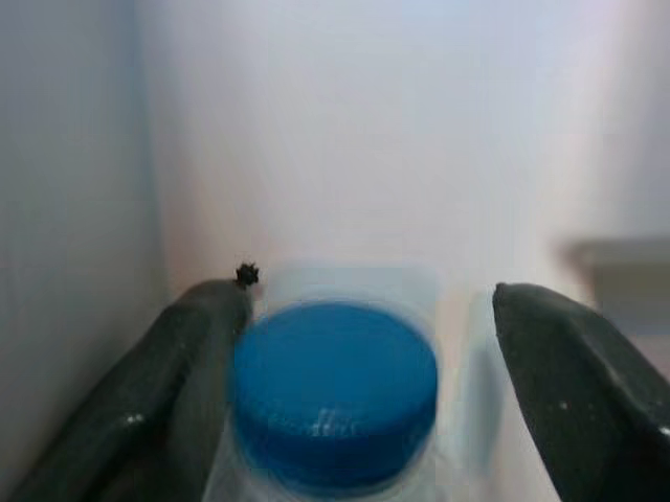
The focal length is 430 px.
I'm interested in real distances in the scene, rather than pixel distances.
Euclidean the spot at pixel (272, 370)–the spot at pixel (221, 284) - 3.0 cm
the spot at pixel (309, 225) vs the spot at pixel (361, 347) depth delta - 4.2 cm
distance from the spot at pixel (221, 296) to the spot at pixel (429, 349) - 4.0 cm
the spot at pixel (429, 349) range from camera - 7.6 cm
